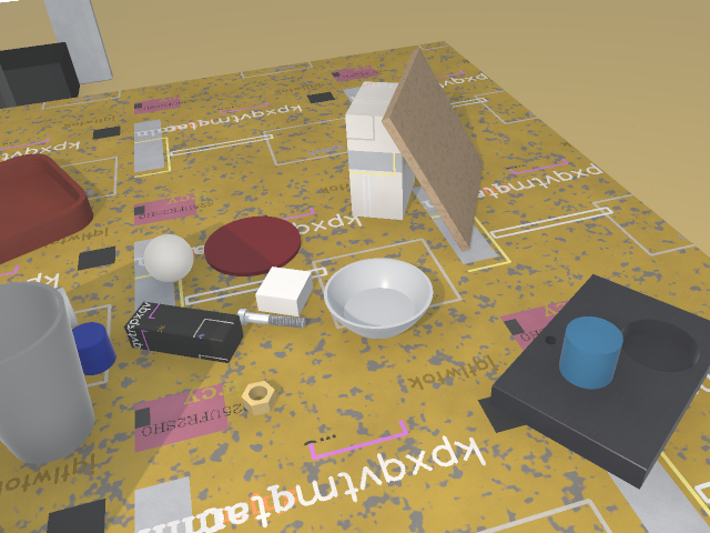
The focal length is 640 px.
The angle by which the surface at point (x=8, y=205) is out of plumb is 90 degrees.
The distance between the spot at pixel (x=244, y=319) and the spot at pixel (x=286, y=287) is 41 millimetres.
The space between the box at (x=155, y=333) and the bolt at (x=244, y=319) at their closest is 9 millimetres.
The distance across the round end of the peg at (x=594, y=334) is 33 millimetres.
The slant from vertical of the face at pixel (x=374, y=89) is 90 degrees.
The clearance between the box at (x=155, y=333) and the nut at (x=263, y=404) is 35 millimetres.
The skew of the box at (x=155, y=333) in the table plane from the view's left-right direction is 15 degrees.
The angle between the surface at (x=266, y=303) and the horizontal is 90 degrees.
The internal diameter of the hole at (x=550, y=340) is 8 millimetres.
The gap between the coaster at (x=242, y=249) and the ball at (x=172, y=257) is 15 millimetres.
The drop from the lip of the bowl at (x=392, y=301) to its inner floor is 19 millimetres.
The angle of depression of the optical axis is 38 degrees.
